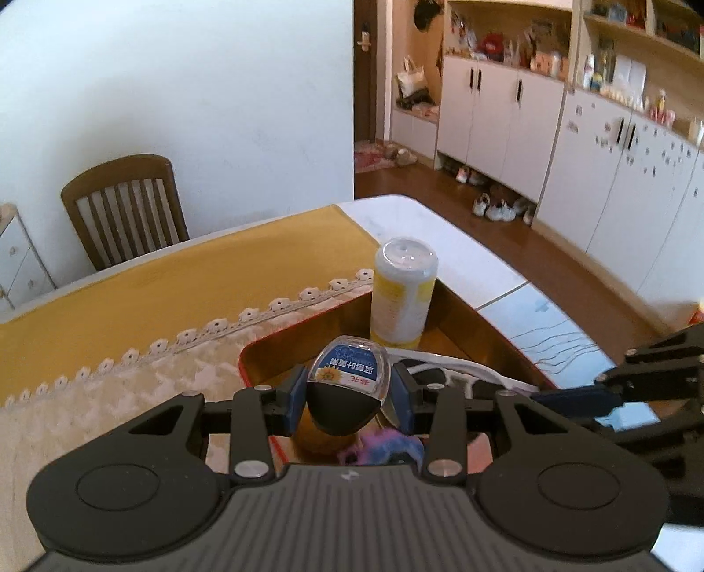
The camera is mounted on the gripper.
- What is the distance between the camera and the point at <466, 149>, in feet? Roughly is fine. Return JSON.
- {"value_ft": 7}
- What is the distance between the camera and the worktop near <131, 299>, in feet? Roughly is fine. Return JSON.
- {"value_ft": 1}
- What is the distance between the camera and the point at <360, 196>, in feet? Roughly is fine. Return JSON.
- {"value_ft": 7}
